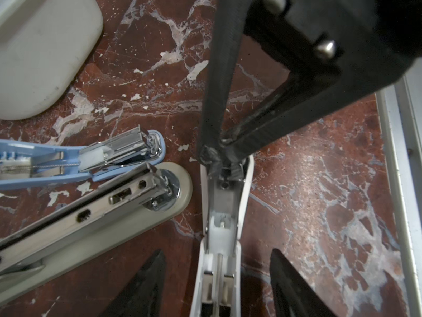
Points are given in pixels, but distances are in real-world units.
Distance of pixel 85,95 relative to pixel 317,237? Reply in plain English.
The distance from pixel 317,237 to pixel 85,95 is 22.2 centimeters.

Not the pixel distance, the real one: how far is pixel 191,17 from pixel 53,258? Reply in plain English.
Pixel 53,258 lies at a distance from pixel 191,17 of about 22.9 centimeters.

what depth is pixel 54,195 at
Reply in plain English.
From where the picture was taken, pixel 54,195 is about 14.3 centimeters away.

Pixel 421,295 to pixel 54,195, how far? Reply in plain English.
A straight line from pixel 421,295 to pixel 54,195 would be 25.1 centimeters long.

Say how much deeper pixel 85,95 sits than pixel 421,295. Reply in plain English.
Relative to pixel 421,295, pixel 85,95 is further back by 7.6 centimeters.

Find the depth of pixel 307,148. Reply in plain English.
In camera coordinates, pixel 307,148 has a depth of 13.1 centimeters.

